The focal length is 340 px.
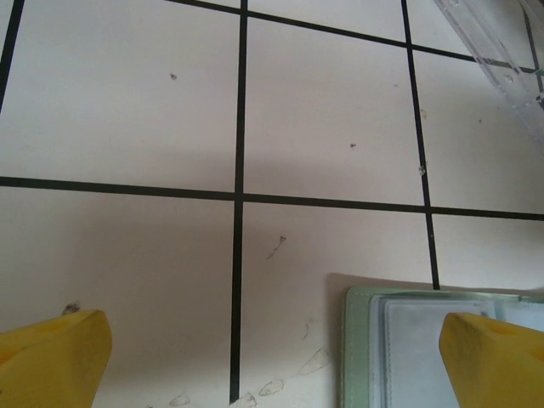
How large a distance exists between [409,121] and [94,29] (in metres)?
0.164

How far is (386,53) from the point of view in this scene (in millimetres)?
193

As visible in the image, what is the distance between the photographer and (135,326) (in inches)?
5.08

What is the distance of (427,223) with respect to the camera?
0.173 m

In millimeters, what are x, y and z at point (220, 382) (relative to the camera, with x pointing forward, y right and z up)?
(132, -20, -70)

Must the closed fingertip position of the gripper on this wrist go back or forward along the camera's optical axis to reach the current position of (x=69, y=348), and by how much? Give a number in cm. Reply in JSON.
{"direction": "back", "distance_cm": 1.7}

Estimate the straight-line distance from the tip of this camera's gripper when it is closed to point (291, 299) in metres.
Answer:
0.054

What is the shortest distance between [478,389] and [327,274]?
0.260 feet

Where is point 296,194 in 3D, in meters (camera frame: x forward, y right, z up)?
(0.159, 0.012, 0.006)

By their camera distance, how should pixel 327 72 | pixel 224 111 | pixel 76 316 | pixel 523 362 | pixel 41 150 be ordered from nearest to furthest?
pixel 523 362
pixel 76 316
pixel 41 150
pixel 224 111
pixel 327 72

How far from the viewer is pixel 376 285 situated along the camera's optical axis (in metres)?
0.158

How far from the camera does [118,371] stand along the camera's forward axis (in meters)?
0.124

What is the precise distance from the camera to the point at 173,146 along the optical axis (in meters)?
0.149

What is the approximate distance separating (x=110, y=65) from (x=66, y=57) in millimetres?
18

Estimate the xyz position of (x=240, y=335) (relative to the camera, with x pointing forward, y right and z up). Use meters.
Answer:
(0.138, -0.012, -0.053)

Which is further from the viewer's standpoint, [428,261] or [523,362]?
[428,261]

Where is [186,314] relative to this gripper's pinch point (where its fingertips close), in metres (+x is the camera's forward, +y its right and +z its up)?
(0.041, -0.035, -0.009)

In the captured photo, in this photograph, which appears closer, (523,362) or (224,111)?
(523,362)

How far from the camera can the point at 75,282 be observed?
0.127 meters

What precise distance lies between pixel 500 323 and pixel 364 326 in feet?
0.242

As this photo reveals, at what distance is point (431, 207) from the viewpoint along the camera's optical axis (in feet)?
0.578

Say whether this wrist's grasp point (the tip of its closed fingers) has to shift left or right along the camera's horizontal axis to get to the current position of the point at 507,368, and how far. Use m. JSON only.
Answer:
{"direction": "right", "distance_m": 0.047}

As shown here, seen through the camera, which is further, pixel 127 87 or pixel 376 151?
pixel 376 151

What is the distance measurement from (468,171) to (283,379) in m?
0.149

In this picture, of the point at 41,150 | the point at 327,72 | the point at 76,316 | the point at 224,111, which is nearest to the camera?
the point at 76,316

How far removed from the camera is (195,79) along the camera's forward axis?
0.522ft

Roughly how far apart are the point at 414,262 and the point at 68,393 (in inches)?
5.85
